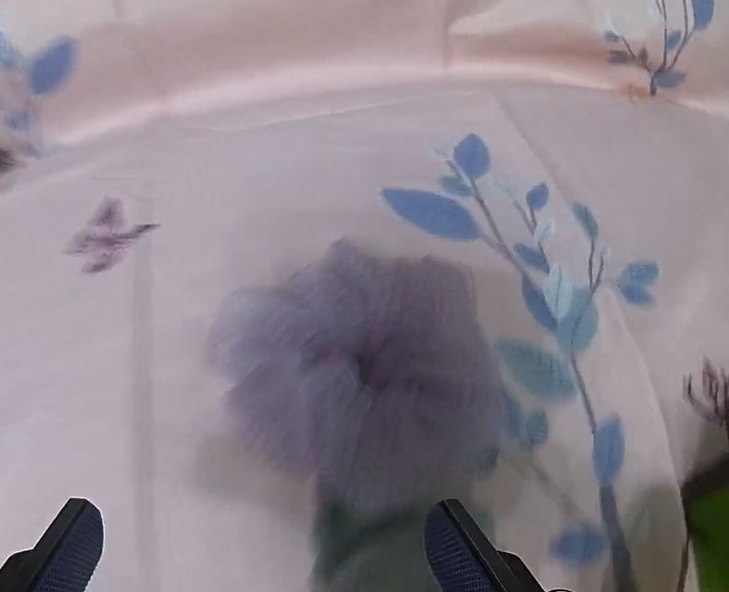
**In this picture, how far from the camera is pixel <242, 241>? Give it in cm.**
It's about 24.9 cm away.

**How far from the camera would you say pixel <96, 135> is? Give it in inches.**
Depth: 12.9 in.

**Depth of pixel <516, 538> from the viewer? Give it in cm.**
Pixel <516, 538> sits about 17.1 cm away.

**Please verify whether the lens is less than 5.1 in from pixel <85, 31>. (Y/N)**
N

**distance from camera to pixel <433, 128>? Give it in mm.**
Approximately 306 mm.

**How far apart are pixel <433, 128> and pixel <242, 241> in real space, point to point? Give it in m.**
Just about 0.152 m.

